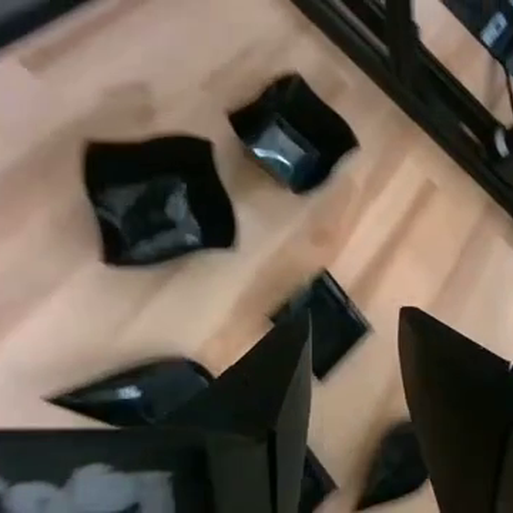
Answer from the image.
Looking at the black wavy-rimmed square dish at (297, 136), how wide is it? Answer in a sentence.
To grasp the black wavy-rimmed square dish at (297, 136), the gripper must open about 7.8 centimetres.
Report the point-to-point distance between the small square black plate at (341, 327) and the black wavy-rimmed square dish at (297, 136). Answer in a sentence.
Going straight from the small square black plate at (341, 327) to the black wavy-rimmed square dish at (297, 136) covers 15.3 centimetres.
